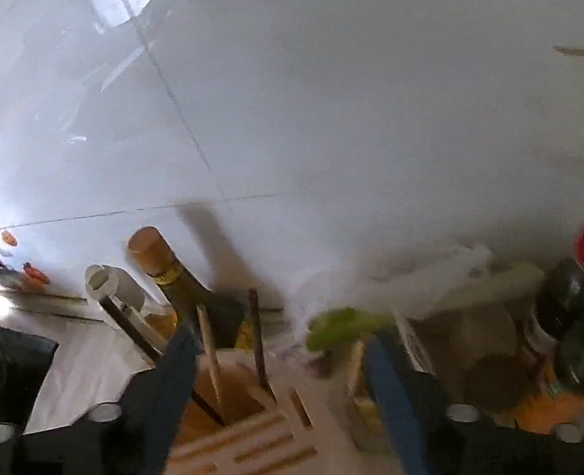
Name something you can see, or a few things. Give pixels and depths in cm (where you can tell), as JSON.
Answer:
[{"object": "chopsticks", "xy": [258, 346]}, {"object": "holder", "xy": [285, 469], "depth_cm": 19.1}]

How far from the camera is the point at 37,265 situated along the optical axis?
1.621ft

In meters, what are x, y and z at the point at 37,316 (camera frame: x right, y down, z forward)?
(-0.488, 0.150, 0.609)

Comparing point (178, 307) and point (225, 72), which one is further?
point (178, 307)

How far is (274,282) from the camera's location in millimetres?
388

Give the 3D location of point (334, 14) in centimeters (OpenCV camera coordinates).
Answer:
(2.3, -11.8, 17.9)

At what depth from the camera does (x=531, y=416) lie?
9.83 inches

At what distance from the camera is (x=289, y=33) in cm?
19.2

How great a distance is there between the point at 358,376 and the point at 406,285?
0.086 meters

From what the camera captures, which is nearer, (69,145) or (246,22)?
(246,22)

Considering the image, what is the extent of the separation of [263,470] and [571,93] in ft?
0.940

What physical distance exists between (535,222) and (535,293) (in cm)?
8.1

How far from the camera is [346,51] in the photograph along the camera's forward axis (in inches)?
7.67

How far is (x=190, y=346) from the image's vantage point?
0.107 m

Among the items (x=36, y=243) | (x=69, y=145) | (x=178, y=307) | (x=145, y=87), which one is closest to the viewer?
(x=145, y=87)

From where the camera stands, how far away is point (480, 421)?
0.239 feet

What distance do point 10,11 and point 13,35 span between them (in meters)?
0.022

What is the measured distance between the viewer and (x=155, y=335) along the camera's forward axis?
0.379 m
